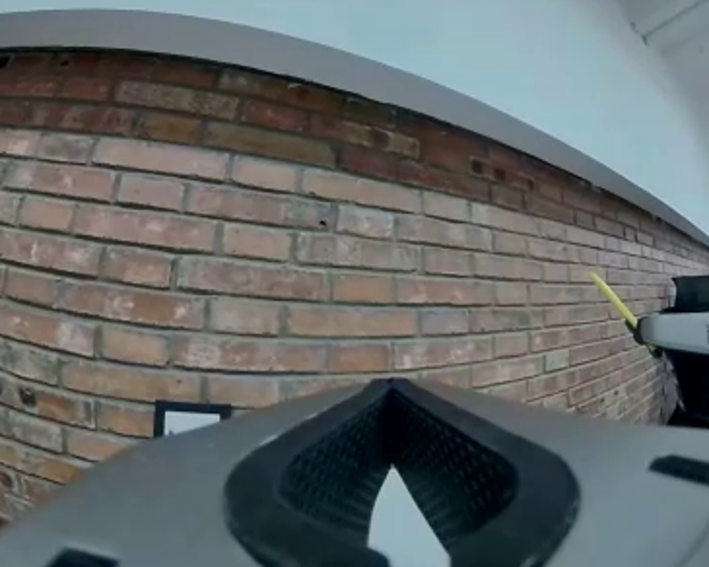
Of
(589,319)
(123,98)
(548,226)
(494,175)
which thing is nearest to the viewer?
(123,98)

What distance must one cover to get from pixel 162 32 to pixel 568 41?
1.059 m

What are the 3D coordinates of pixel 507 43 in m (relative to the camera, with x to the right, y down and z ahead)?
(0.344, -0.532, 0.466)

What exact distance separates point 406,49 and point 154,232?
50.4 cm

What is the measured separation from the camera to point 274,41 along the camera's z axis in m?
0.336

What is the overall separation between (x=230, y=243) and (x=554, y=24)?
3.540ft

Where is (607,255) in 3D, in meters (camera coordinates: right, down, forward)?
(0.826, -0.060, 0.764)

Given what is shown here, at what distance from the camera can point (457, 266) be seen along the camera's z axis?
0.568m

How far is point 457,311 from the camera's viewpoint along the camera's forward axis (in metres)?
0.565

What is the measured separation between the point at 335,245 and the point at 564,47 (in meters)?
0.890

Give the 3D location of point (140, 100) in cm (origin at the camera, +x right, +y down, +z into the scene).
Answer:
(-37.8, -29.5, 38.4)

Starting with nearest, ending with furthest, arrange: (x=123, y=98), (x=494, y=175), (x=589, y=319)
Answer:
(x=123, y=98)
(x=494, y=175)
(x=589, y=319)

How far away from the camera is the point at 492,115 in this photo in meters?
0.465

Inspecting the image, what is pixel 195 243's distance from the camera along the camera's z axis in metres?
0.424

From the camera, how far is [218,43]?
1.104ft

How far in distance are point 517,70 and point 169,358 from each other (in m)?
0.853

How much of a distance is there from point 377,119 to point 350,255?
28.1 cm

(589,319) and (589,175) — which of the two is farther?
(589,319)

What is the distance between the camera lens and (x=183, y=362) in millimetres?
416

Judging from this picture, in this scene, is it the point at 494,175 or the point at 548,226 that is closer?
the point at 494,175

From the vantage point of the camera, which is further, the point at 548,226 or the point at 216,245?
the point at 548,226

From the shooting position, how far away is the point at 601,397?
737 millimetres

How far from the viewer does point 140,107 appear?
38.5 centimetres
